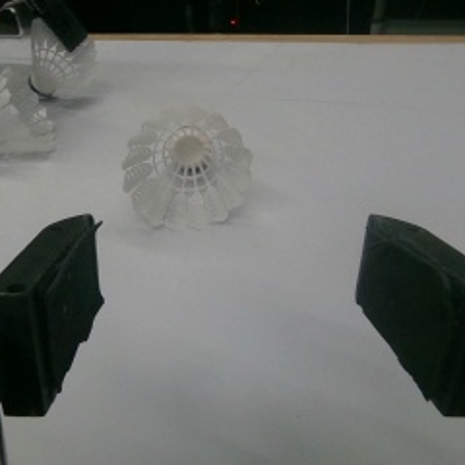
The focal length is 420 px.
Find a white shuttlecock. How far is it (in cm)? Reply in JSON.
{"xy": [185, 165], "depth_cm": 22.4}
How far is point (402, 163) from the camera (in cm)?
24.6
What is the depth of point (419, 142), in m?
0.263
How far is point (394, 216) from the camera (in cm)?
21.0
